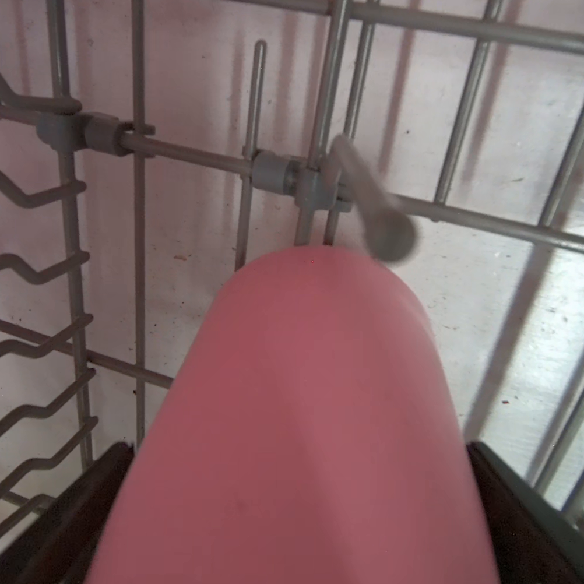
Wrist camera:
the tines @ (257, 96) side relative to gripper (left/right):
left
EE vertical move in image to aim at the tines @ (257, 96):
up
